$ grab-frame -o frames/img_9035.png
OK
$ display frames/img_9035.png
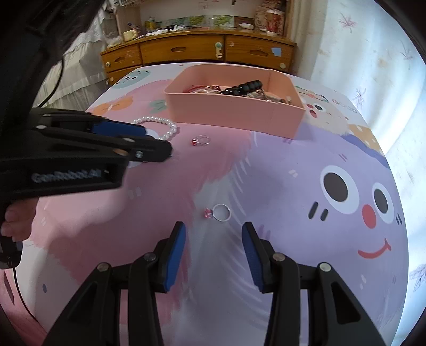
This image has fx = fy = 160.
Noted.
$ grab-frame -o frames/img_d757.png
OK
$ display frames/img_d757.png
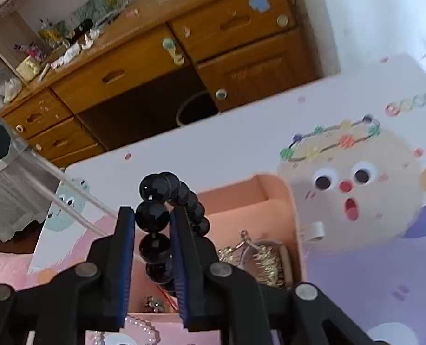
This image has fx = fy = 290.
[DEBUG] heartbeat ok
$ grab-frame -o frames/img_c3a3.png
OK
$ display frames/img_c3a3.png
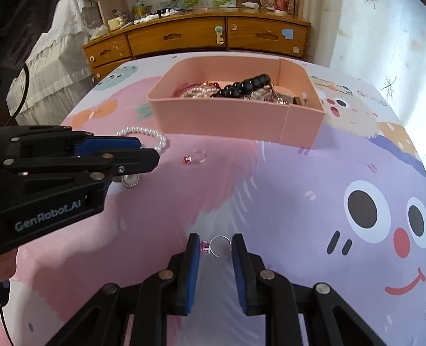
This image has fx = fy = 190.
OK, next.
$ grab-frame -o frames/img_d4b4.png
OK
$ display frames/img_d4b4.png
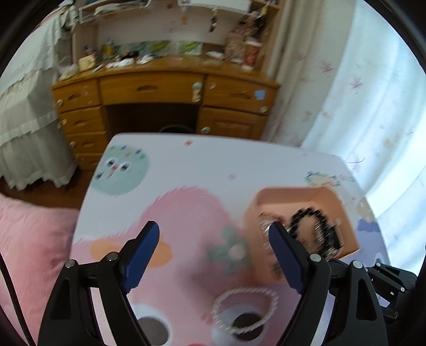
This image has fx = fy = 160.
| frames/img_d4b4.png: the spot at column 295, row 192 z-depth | 233 mm. |
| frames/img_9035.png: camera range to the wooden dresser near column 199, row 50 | 623 mm. |
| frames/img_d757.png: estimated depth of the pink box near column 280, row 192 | 279 mm. |
